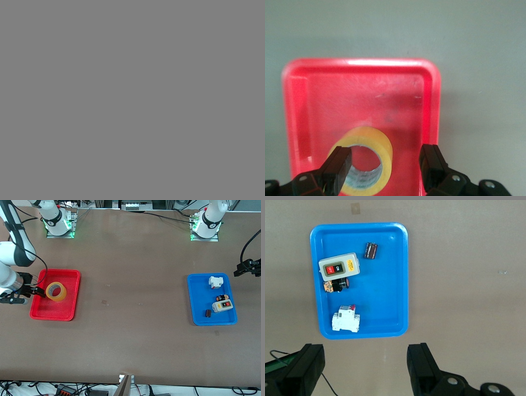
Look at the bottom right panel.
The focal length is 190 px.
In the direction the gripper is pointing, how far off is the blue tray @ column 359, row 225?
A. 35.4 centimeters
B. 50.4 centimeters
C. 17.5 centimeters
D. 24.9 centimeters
A
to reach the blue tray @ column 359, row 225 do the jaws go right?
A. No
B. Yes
A
